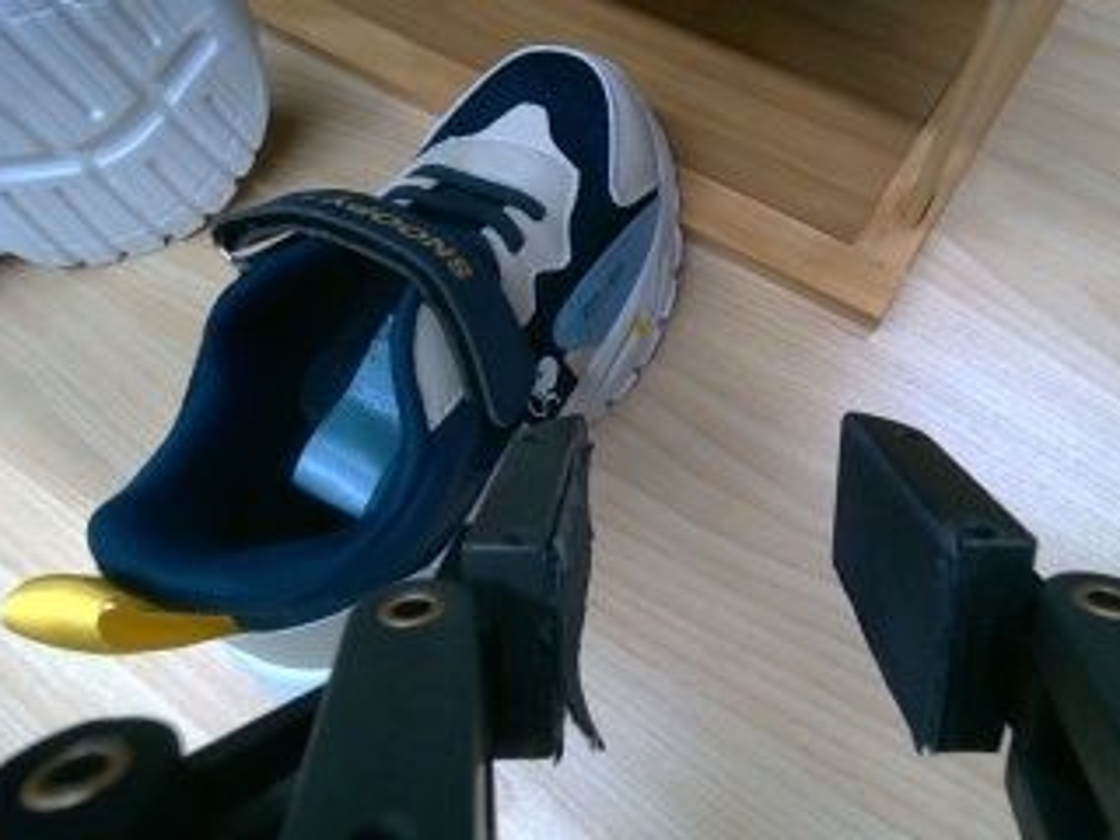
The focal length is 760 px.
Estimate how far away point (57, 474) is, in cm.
26.7
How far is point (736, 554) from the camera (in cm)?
23.9
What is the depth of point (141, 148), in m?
0.256
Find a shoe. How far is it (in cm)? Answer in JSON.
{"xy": [439, 313], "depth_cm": 17.3}
